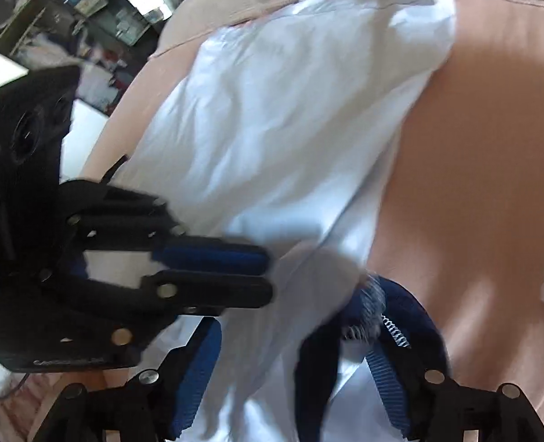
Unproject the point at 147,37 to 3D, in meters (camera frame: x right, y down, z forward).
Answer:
(-0.735, -1.078, 1.249)

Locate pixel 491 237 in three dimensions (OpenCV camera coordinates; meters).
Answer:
(0.096, 0.005, 0.095)

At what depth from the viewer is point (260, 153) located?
20.2cm

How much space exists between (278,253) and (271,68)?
19.2cm

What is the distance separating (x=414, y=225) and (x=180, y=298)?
0.110m

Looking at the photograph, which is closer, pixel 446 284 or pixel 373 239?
pixel 446 284

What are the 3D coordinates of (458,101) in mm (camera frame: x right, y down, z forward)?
(106, -74, 126)

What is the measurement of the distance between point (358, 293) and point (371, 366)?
0.101 feet

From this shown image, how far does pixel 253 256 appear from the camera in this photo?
0.137 meters

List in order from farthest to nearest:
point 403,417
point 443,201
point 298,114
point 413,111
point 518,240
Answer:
point 298,114, point 413,111, point 443,201, point 518,240, point 403,417

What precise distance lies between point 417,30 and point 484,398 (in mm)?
238

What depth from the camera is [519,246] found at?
3.37 inches

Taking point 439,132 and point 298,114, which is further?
point 298,114

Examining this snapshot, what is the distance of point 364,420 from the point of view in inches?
3.81

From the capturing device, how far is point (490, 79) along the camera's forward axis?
0.383 ft

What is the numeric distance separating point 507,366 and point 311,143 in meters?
0.166

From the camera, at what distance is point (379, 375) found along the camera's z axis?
8.7cm

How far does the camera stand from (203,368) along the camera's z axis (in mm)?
93

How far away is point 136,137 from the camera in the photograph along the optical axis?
1.362 ft

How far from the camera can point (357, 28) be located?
7.85 inches

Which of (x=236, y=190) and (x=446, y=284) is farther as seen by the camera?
(x=236, y=190)

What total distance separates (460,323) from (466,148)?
0.088 meters

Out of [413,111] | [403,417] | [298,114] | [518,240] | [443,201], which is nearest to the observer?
[403,417]
